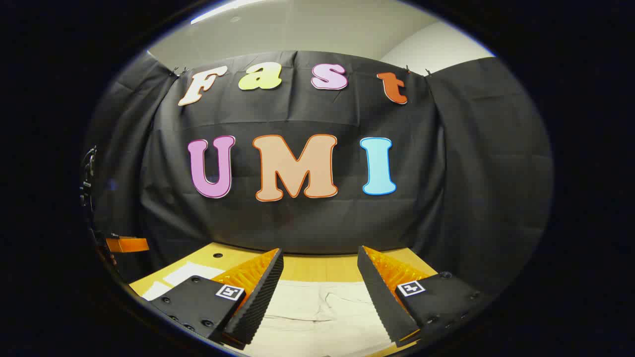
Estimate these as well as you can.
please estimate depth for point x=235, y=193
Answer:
Around 603 mm
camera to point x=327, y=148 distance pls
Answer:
Around 636 mm
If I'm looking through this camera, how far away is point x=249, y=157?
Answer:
Around 599 mm
